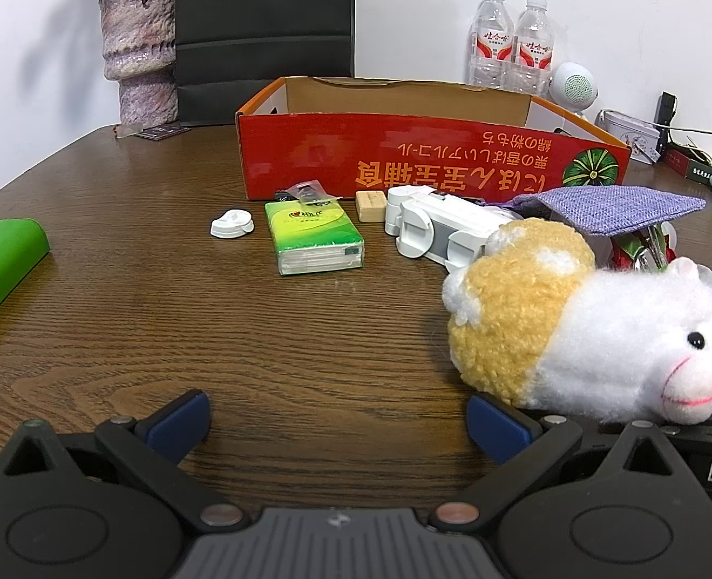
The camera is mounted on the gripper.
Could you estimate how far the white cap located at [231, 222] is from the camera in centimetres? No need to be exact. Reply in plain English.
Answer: Roughly 26 cm from the viewpoint.
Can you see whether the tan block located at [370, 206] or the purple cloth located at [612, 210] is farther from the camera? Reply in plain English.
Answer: I'd go with the tan block.
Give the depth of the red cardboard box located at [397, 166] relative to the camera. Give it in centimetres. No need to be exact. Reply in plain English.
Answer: Maybe 29 cm.
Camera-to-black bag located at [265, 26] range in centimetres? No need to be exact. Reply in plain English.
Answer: 44 cm from the camera.
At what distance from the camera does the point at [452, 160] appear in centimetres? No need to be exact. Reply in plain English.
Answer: Around 28 cm.
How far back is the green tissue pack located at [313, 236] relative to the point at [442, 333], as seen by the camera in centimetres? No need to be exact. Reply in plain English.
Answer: 3 cm farther.
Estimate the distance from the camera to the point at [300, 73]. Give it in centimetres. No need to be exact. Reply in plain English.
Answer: 48 cm.
